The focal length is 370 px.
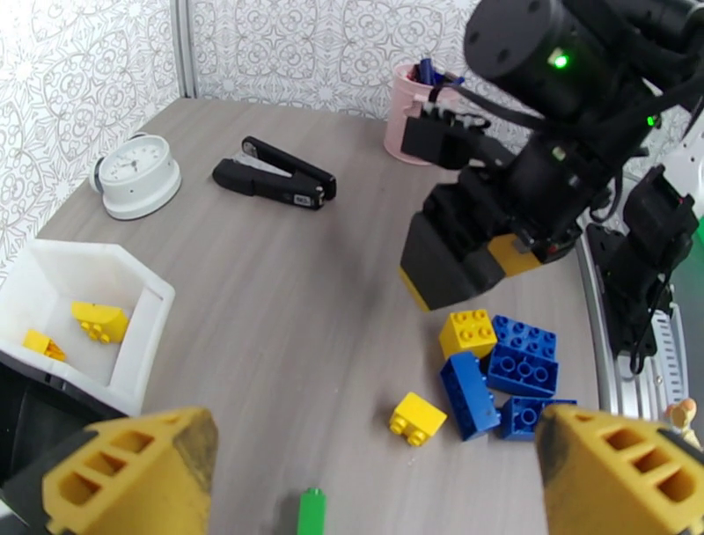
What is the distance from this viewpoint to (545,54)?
0.357 feet

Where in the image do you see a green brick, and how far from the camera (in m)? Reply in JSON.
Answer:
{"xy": [310, 512], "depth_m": 0.180}

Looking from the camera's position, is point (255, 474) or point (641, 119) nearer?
point (641, 119)

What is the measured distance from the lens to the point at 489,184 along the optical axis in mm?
203

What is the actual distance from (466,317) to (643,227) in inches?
8.24

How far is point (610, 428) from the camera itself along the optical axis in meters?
0.067

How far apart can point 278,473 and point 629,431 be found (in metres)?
0.229

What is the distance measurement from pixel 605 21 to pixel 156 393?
375mm

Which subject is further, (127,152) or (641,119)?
(127,152)

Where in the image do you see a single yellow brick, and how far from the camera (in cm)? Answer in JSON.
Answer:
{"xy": [418, 418], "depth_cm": 22.8}

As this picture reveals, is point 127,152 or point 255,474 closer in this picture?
point 255,474

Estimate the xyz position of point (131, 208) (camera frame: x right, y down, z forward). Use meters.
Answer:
(-0.281, -0.056, 0.361)

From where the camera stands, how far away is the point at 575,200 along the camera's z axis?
0.176 meters

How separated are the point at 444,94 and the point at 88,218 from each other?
1.584 feet

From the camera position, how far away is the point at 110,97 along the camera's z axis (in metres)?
0.446

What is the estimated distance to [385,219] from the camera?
1.321 ft

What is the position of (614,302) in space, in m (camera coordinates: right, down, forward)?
(0.272, 0.051, 0.335)

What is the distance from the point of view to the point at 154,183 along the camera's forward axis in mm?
368

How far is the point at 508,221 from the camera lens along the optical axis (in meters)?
0.186
